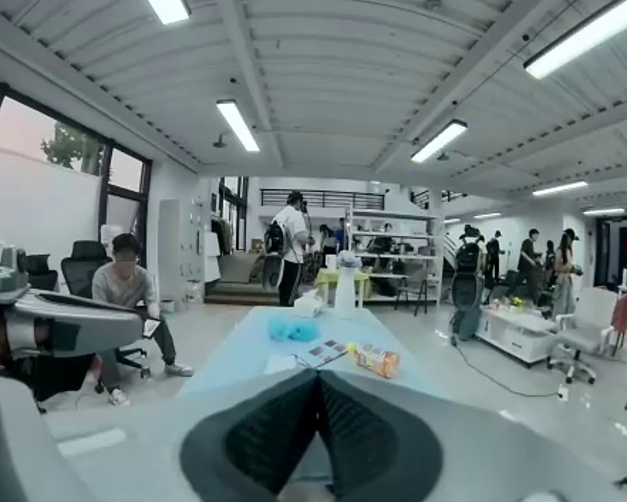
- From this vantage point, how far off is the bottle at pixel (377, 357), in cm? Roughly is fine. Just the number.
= 49
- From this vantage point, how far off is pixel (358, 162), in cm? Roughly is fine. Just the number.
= 437
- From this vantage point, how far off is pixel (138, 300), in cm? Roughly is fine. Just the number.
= 146
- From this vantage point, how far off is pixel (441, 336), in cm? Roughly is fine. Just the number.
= 251
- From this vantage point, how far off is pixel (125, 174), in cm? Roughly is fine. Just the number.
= 271
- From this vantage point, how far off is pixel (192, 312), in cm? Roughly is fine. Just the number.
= 331
